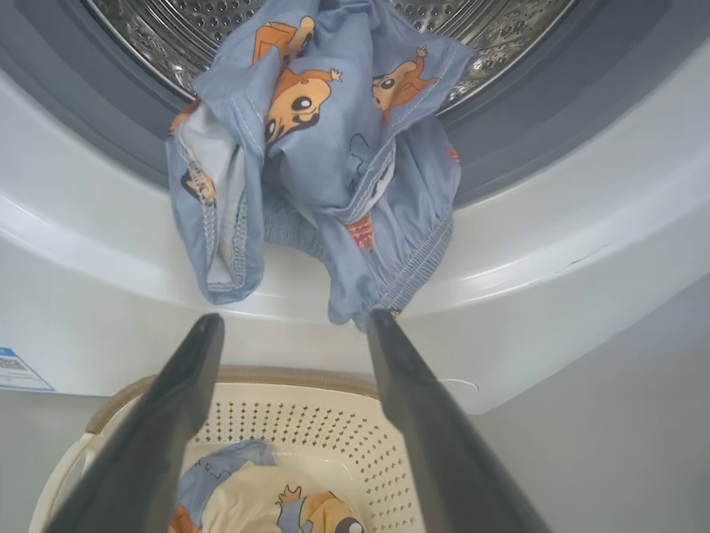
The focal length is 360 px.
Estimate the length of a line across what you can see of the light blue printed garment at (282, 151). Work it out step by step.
Real span ~ 13.8 cm
Opposite edges: (171, 134), (459, 178)
Span in the image = sqrt((459 - 171)**2 + (178 - 134)**2) = 291 px
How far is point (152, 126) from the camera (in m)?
0.186
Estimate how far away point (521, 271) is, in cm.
23.7
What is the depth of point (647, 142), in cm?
17.6
